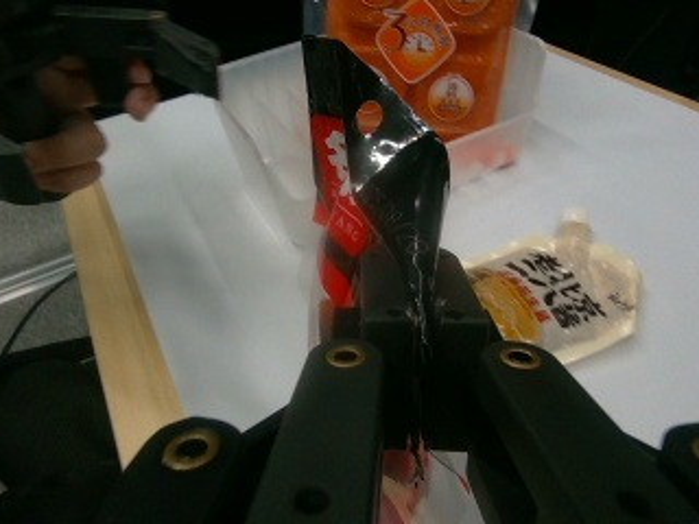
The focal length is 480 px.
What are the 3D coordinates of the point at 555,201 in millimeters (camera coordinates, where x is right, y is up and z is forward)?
(158, 46, 359)

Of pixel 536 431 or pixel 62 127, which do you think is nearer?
pixel 536 431

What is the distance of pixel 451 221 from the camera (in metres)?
0.353

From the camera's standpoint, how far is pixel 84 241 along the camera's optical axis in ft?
1.306

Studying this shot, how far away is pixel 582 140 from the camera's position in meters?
0.412

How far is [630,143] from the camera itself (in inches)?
15.90

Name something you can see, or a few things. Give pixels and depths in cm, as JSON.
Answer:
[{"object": "pouch", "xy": [551, 295], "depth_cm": 27.9}, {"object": "packet", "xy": [376, 186], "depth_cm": 10.3}]

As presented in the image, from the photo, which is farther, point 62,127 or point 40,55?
point 62,127

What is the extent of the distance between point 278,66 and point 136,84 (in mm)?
175

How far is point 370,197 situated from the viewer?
0.342ft

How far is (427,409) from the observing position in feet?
0.271

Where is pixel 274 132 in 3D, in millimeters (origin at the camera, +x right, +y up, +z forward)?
(-65, 112, 409)

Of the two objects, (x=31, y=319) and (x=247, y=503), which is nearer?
(x=247, y=503)

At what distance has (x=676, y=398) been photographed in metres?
0.244

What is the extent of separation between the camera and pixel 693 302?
0.934 ft

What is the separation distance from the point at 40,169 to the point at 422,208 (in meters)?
0.227

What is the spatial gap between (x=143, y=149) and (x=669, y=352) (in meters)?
0.461

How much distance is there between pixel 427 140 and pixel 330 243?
1.52 inches
